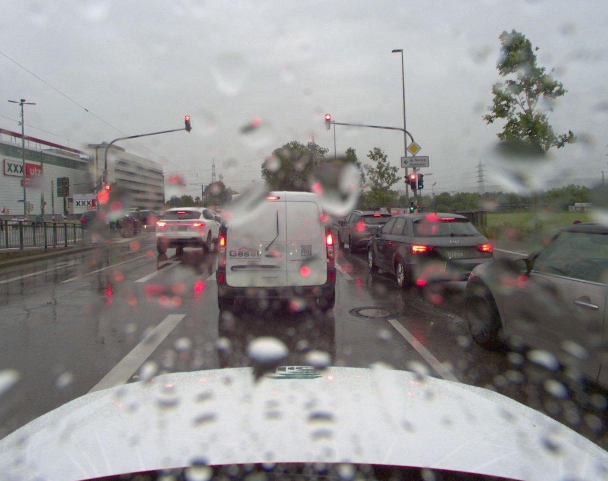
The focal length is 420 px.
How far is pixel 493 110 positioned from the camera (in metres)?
17.2

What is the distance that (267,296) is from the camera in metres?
5.84

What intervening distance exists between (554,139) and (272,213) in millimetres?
15320

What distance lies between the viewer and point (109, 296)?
22.6 m

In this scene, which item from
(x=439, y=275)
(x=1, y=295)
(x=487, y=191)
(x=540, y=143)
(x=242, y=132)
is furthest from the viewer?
(x=487, y=191)

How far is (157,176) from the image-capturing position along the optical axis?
45.9ft

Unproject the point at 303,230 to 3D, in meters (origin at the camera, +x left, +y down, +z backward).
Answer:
(0.03, -0.14, -5.94)

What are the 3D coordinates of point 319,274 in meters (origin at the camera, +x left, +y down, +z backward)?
(-0.20, 0.45, -5.90)

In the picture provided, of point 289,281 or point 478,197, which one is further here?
point 478,197

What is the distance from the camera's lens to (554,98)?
53.3 feet

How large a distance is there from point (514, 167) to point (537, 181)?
5.44 metres

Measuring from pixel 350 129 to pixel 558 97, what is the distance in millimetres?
10171

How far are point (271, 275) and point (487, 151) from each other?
64.6ft

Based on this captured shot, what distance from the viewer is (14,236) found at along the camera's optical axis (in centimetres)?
1277

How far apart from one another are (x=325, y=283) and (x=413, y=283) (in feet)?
7.73

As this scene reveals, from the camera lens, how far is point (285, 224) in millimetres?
5896

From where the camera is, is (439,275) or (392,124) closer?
(439,275)

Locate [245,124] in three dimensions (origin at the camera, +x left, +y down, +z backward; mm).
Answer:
(833, -1599, -5737)

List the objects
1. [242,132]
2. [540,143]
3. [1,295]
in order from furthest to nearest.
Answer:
1. [540,143]
2. [1,295]
3. [242,132]

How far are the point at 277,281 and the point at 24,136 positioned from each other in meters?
50.7

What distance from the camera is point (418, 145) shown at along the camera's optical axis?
2316 cm

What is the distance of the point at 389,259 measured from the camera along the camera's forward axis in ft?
24.9
